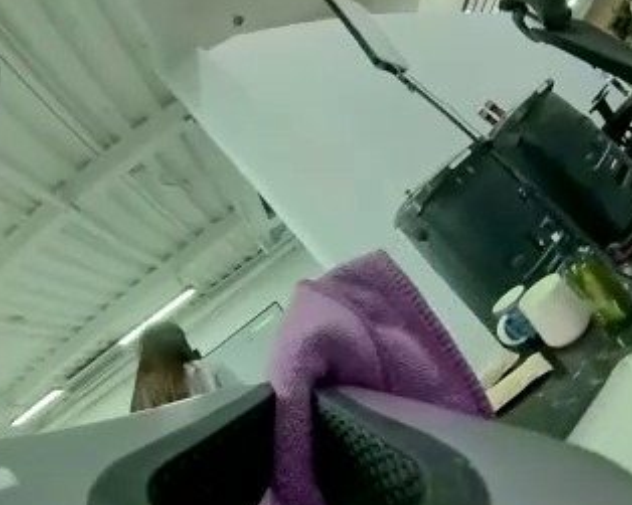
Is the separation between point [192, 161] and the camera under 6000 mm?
Yep
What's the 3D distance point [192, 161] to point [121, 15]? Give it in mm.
Approximately 1326 mm
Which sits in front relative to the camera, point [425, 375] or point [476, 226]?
Point [425, 375]
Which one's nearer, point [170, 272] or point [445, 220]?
Point [445, 220]
